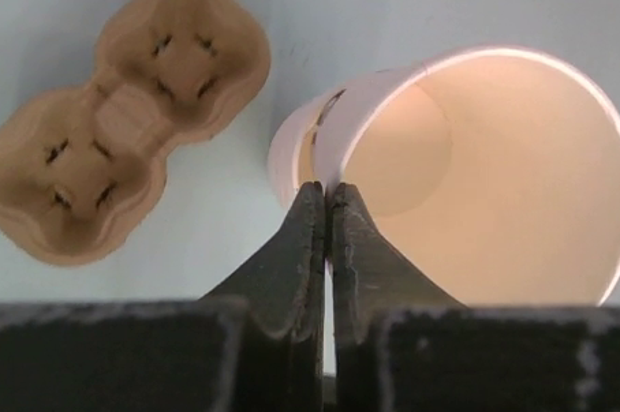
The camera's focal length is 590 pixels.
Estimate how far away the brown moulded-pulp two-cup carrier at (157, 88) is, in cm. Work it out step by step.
Actual size ≈ 21.6 cm
Edge pixels: (10, 236), (240, 6)
Size in pixels = √((240 - 10)² + (236 - 6)²) = 325 px
Distance from the camera = focal length · actual size / size in pixels = 590 · 21.6 / 325 = 39.2 cm
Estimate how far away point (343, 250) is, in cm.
9.9
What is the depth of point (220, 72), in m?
0.445
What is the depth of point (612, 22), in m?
0.583
